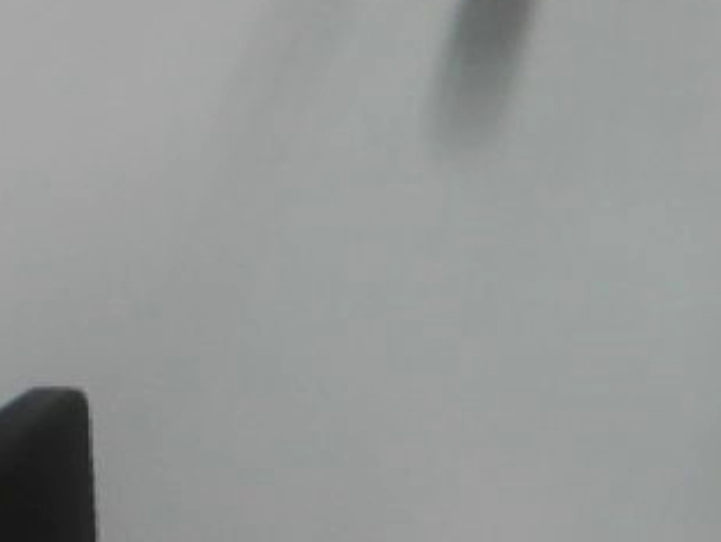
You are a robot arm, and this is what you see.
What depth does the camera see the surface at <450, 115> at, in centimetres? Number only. 43.1
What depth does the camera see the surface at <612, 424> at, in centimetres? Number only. 35.9
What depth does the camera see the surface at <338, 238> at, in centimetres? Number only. 40.2
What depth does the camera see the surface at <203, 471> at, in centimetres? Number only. 35.8
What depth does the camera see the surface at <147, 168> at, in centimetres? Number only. 42.3
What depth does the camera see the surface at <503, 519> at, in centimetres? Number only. 34.4
